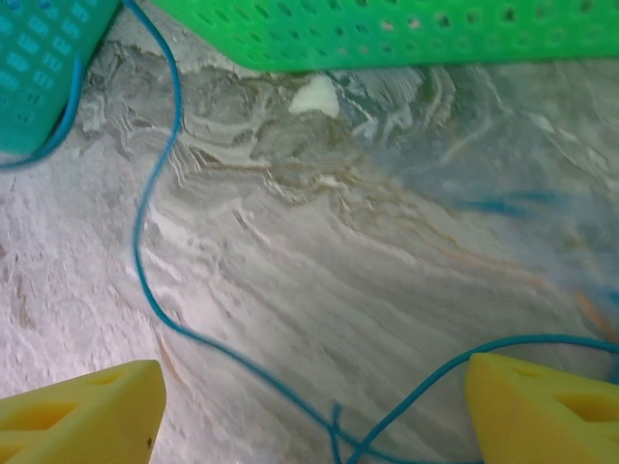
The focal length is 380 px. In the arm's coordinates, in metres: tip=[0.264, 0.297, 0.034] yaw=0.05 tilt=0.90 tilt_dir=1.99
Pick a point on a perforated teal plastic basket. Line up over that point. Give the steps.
Perforated teal plastic basket: at (39, 58)
Spot straight below the gripper: (342, 375)
Offset right in the picture ≈ -0.143 m
Offset up in the picture ≈ 0.152 m
Picture right, in the arm's axes = (cos(yaw), sin(yaw)) = (cos(0.05), sin(0.05)) = (0.999, 0.050)
Picture up, in the arm's axes = (-sin(yaw), cos(yaw)) = (-0.050, 0.999)
Move = offset right × picture right + offset up × picture up = -0.143 × (0.999, 0.050) + 0.152 × (-0.050, 0.999) = (-0.150, 0.145) m
Goal = tip + move = (0.264, 0.297) + (-0.150, 0.145) = (0.114, 0.442) m
Length of the move = √((-0.150)² + 0.145²) = 0.209 m
Lined up to begin with (within 0.02 m)? 0.209 ≥ 0.02, so no
